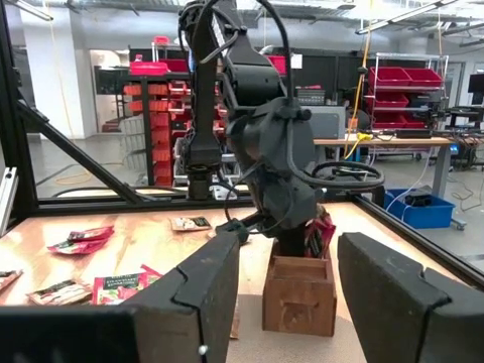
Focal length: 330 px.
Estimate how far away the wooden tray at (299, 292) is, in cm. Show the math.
True size ≈ 8.4 cm
Edges: (298, 332), (300, 257)
Apparent size = sqrt((300 - 298)^2 + (332 - 257)^2) = 75 px
Distance from the camera = focal length * true size / apparent size = 330 * 8.4 / 75 = 37.0 cm
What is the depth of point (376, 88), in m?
3.475
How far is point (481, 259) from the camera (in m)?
2.357
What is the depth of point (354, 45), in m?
4.584
